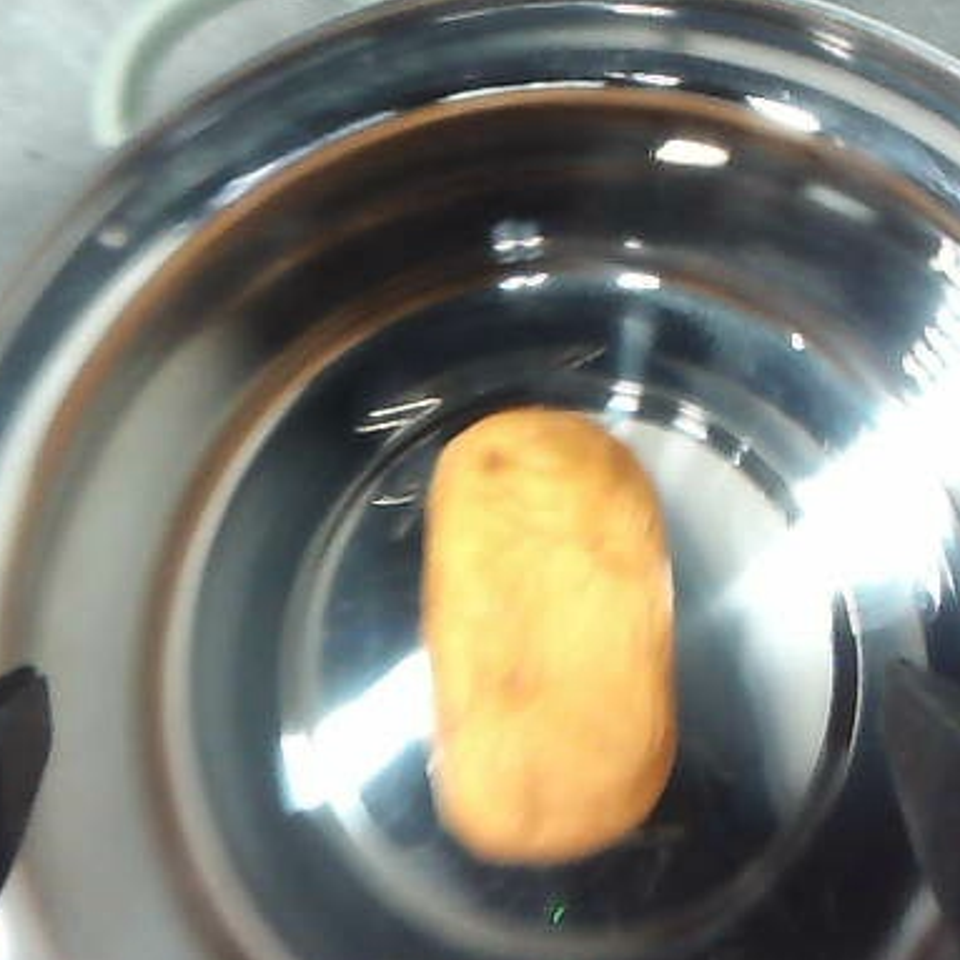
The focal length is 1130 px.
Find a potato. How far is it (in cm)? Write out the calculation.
Location: (547, 570)
Endpoints: (540, 408), (555, 859)
Size in the image = √((555 − 540)² + (859 − 408)²) = 451 px
Physical size ≈ 9.0 cm
Distance = focal length × physical size / size in the image = 1130 × 9.0 / 451 = 22.5 cm
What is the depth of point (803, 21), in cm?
20.2
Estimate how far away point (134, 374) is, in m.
0.226
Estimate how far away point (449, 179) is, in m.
0.234
